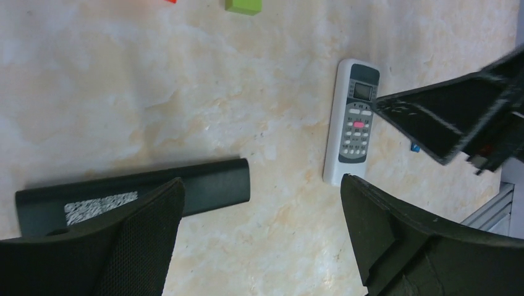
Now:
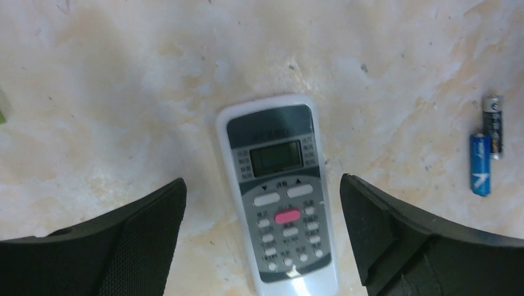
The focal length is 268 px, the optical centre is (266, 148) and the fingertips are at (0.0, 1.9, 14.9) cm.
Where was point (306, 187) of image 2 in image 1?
[368, 112]
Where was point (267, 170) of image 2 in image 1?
[358, 96]
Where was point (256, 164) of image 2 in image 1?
[355, 91]
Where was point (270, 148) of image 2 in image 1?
[362, 85]
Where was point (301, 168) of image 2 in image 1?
[369, 101]
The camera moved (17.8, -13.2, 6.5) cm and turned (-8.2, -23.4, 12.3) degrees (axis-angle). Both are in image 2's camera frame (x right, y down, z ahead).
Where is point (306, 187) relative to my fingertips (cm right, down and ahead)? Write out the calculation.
In image 1: (368, 112)
Lens distortion: small
Without the rotation = (368, 112) rotated by (8.2, 23.4, -12.3) degrees = (515, 11)
Parallax in x = 515 - 306 = 209 px
Pixels from centre = 515 - 266 = 249 px
Depth = (focal length * move right - pixels from centre * move ahead) / parallax = (268 * 17.8 - 249 * 6.5) / 209 = (4770.4 - 1618.5) / 209 = 3151.9 / 209 = 15.1 cm
Right of the camera = (x - centre x) * depth / focal length = (306 - 266) * 15.1 / 268 = 2.3 cm
Down from the camera = (y - centre y) * depth / focal length = (187 - 148) * 15.1 / 268 = 2.2 cm
Offset = (right, down, depth) - fingertips = (2.3, 2.2, 15.1) - (0.0, 1.9, 14.9) = (2.3, 0.3, 0.2) cm
Between the fingers? maybe
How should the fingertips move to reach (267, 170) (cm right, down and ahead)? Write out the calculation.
In image 1: (358, 96)
Lens distortion: small
Without the rotation = (358, 96) rotated by (8.2, 23.4, -12.3) degrees = (495, -5)
Parallax in x = 495 - 267 = 228 px
Pixels from centre = 495 - 266 = 229 px
Depth = (focal length * move right - pixels from centre * move ahead) / parallax = (268 * 17.8 - 229 * 6.5) / 228 = (4770.4 - 1488.5) / 228 = 3281.9 / 228 = 14.4 cm
Right of the camera = (x - centre x) * depth / focal length = (267 - 266) * 14.4 / 268 = 0.1 cm
Down from the camera = (y - centre y) * depth / focal length = (170 - 148) * 14.4 / 268 = 1.2 cm
Offset = (right, down, depth) - fingertips = (0.1, 1.2, 14.4) - (0.0, 1.9, 14.9) = (0.1, -0.7, -0.5) cm
Between the fingers? yes
